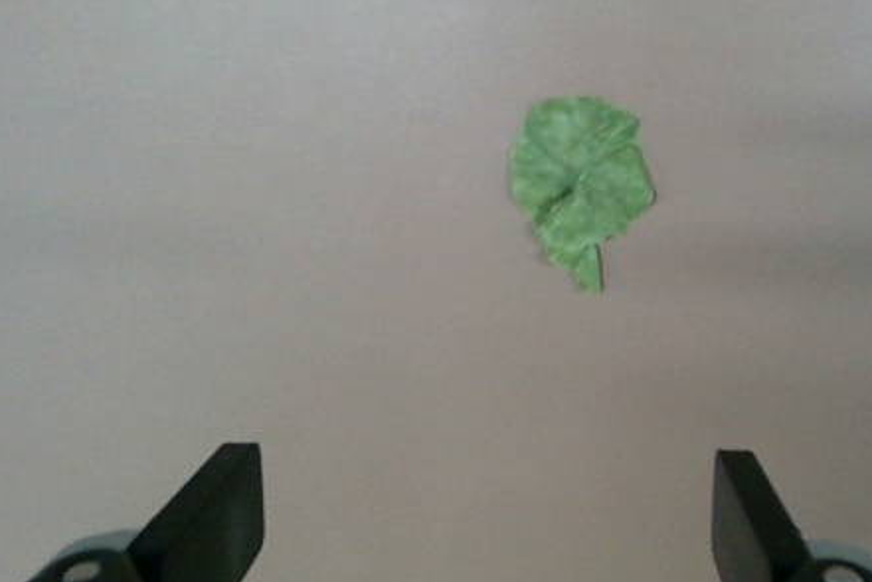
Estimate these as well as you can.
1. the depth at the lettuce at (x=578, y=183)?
about 57.5 centimetres
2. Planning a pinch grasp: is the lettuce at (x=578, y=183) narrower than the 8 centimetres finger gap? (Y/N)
N
